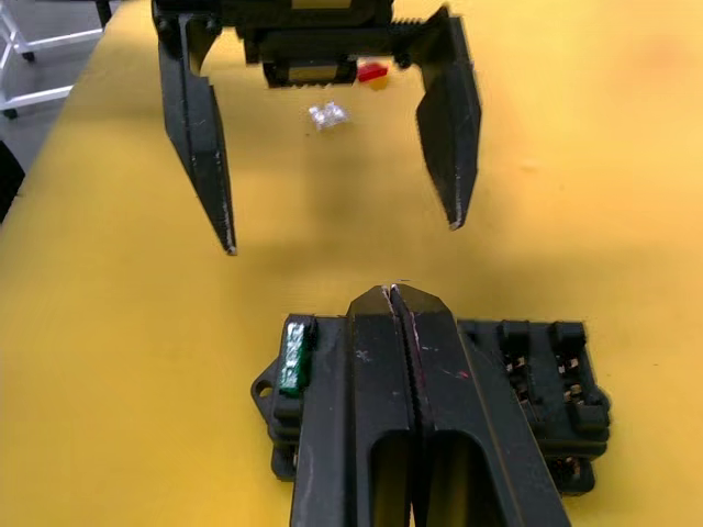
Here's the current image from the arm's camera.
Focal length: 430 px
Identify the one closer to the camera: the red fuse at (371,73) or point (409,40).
point (409,40)
